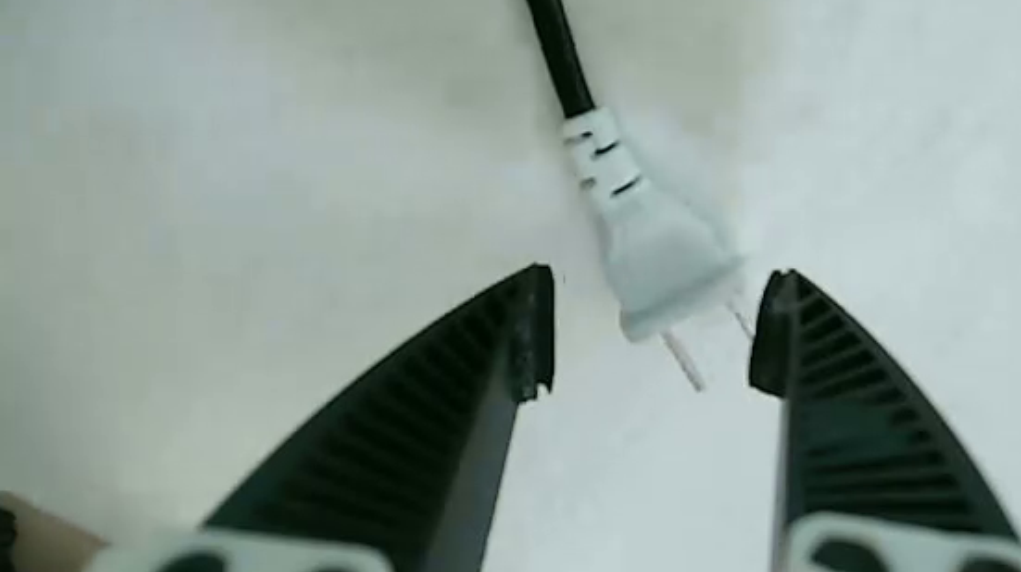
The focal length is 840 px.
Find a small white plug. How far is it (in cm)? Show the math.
Location: (673, 263)
Opposite edges: (602, 252), (708, 219)
Apparent size = √((708 - 602)² + (252 - 219)²) = 111 px
Real size ≈ 1.9 cm
Depth = focal length × real size / apparent size = 840 × 1.9 / 111 = 14.4 cm
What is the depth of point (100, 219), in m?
0.144
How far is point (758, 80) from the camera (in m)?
0.132
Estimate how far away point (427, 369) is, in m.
0.107
